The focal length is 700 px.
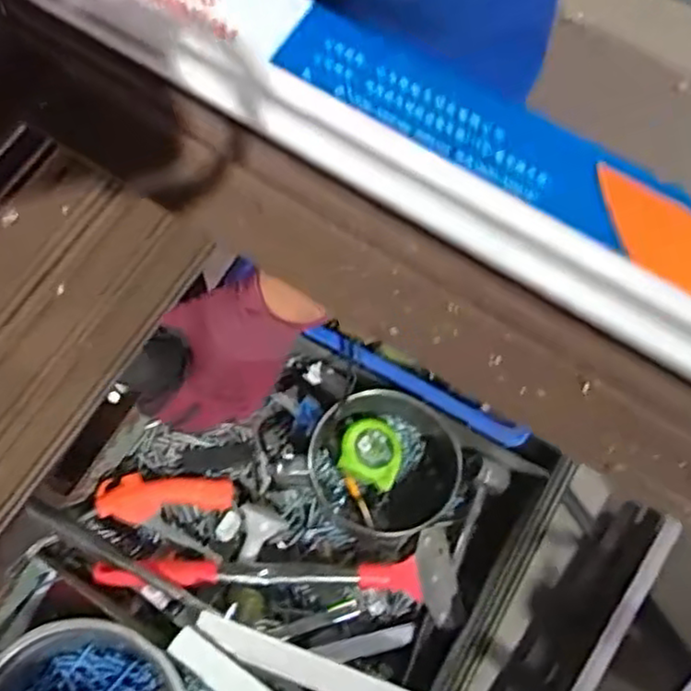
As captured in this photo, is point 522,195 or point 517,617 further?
point 517,617

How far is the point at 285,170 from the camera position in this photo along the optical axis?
23.4cm

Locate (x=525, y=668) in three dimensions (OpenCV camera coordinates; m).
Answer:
(0.300, 0.539, 1.141)

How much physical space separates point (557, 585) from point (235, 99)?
1.171 metres

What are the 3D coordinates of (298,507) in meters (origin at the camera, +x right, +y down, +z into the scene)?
(-0.050, 0.173, 0.732)

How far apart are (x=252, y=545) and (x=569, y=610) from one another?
0.720m

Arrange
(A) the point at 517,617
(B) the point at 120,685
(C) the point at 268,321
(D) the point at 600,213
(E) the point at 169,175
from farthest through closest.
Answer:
(A) the point at 517,617, (B) the point at 120,685, (C) the point at 268,321, (E) the point at 169,175, (D) the point at 600,213

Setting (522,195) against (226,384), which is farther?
(226,384)

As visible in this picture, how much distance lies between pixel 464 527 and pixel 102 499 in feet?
1.225

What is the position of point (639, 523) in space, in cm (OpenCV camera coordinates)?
(51.1, 31.2, 121.8)

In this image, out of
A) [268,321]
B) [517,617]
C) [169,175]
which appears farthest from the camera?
[517,617]

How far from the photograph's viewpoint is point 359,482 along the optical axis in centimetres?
71.9

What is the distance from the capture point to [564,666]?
1.128 m

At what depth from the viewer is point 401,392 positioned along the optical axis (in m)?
0.696

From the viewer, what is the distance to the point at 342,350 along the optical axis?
27.40 inches

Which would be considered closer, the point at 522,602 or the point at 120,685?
the point at 120,685

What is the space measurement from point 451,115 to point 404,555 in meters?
0.606

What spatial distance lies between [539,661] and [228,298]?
0.917 m

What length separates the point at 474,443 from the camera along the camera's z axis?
29.25 inches

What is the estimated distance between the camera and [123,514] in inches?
26.97

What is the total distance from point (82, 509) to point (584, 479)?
0.908m

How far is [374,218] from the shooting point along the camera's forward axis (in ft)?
0.745

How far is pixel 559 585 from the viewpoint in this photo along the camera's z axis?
1.194 metres
